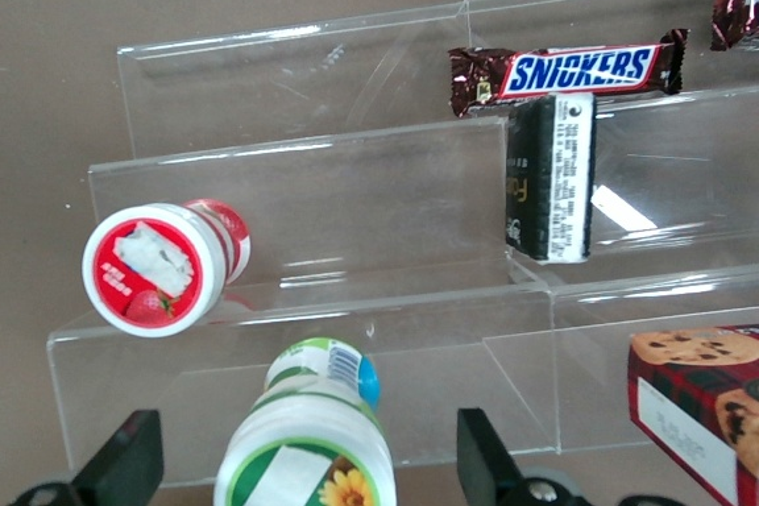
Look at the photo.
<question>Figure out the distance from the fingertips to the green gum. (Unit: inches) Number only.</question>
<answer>0.7</answer>
